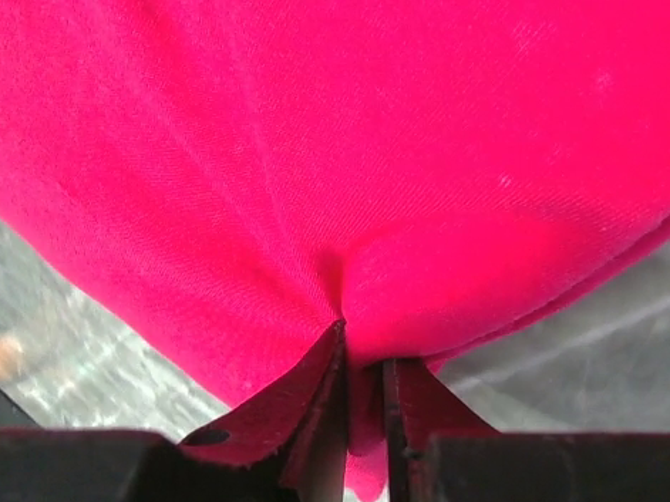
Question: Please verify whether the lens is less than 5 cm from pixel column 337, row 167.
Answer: No

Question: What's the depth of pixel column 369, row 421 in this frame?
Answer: ~13.2 cm

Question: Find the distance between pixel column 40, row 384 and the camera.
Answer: ~37.4 cm

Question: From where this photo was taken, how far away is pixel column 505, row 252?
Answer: ~9.8 cm

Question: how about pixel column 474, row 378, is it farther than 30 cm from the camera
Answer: No

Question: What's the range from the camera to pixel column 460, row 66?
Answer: ~9.1 cm

